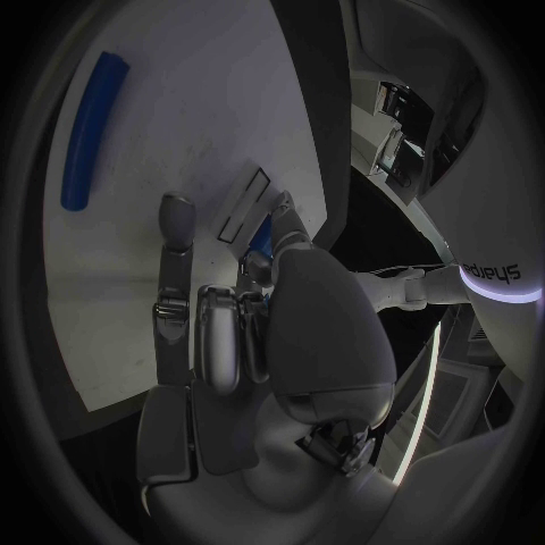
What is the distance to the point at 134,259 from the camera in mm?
80

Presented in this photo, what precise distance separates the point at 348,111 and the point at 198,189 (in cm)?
21.5

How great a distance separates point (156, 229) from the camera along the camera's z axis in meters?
0.082

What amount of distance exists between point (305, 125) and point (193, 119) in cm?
10.8

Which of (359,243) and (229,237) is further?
(359,243)

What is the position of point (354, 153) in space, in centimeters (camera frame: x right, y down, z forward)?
(78.3, -85.9, 110.1)

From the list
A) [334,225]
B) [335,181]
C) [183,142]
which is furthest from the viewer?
[334,225]

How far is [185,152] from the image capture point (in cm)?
6.9

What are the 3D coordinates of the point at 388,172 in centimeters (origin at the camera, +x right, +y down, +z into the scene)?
(114.3, -76.1, 106.6)

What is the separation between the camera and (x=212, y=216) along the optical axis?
11.3cm

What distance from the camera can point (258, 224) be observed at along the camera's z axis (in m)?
0.137

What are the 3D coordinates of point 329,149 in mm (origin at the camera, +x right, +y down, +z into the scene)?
(84, -135, 174)

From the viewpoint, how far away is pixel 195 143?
7.0 centimetres

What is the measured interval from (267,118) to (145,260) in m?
0.120

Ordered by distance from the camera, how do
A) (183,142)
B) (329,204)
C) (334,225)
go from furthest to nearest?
(334,225)
(329,204)
(183,142)

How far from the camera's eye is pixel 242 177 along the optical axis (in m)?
0.110

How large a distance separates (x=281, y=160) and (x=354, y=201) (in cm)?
137.0

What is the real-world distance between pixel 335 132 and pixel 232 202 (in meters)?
0.163

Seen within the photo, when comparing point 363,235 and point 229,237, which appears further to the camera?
point 363,235

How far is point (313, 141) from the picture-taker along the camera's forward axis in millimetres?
142

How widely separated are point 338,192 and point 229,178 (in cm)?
28.2

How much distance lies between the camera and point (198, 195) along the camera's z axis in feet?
0.304

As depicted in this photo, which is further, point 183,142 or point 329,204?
point 329,204
